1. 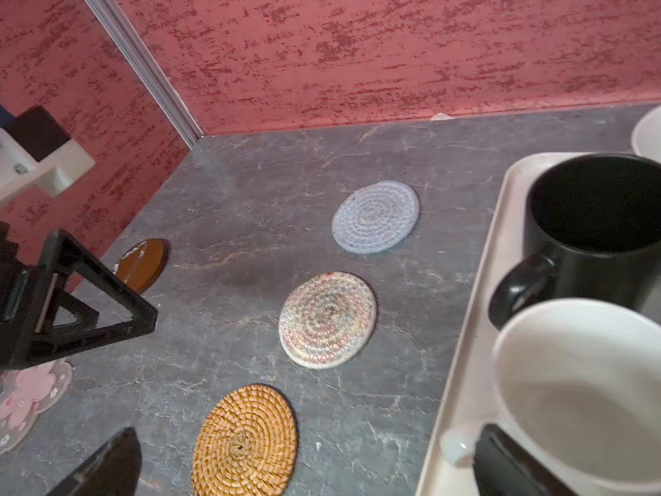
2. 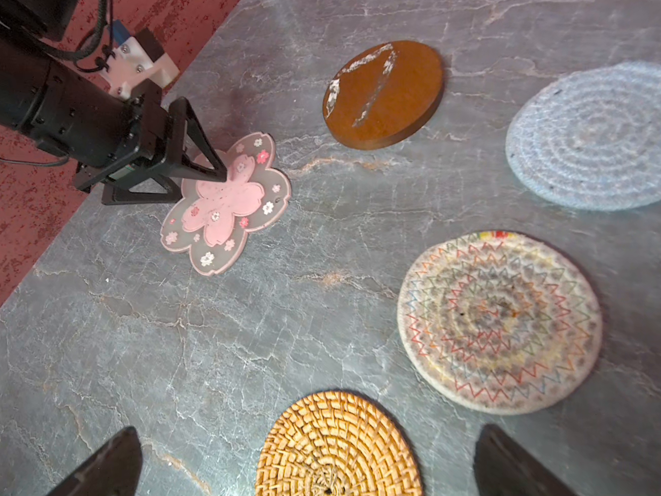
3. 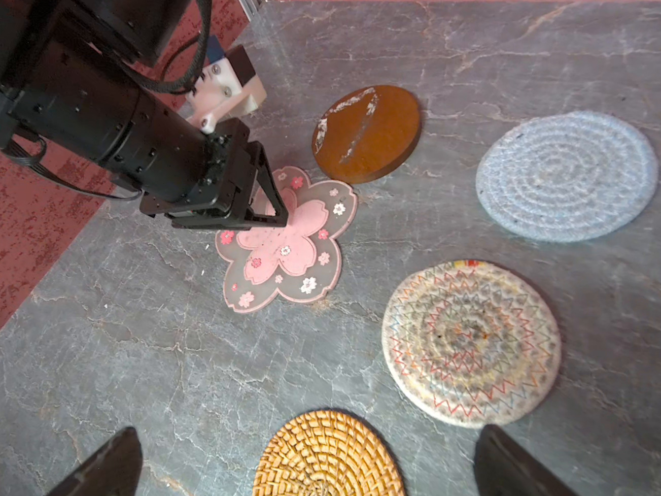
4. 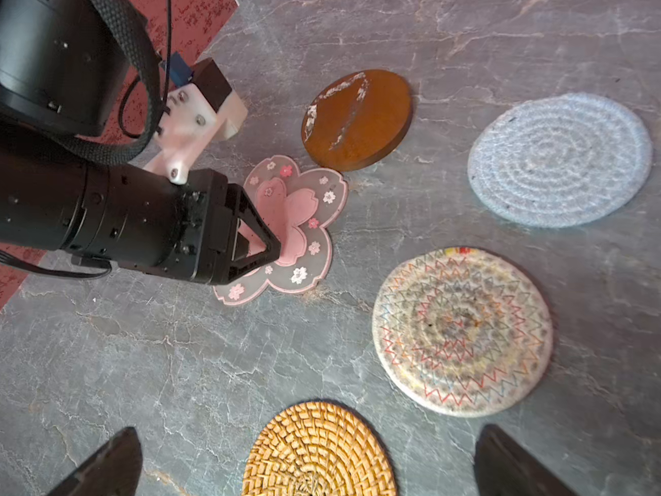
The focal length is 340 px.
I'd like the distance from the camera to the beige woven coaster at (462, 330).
229 millimetres
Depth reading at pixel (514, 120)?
281 millimetres
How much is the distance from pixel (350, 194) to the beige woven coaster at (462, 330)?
144 millimetres
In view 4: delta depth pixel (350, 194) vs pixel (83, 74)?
174 millimetres
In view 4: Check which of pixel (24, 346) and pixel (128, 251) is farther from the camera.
Pixel (24, 346)
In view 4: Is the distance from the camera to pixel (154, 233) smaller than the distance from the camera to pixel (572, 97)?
Yes
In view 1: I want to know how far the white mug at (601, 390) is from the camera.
224 millimetres
